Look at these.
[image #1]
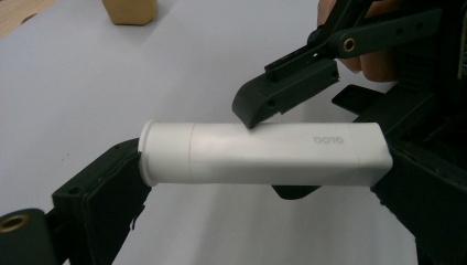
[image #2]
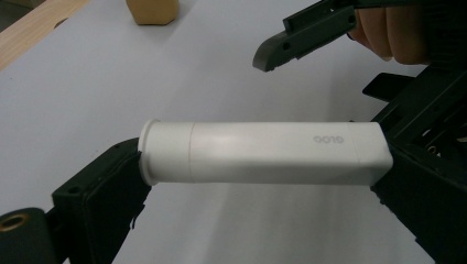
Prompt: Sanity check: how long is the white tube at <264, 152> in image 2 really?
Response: roughly 7.9 cm

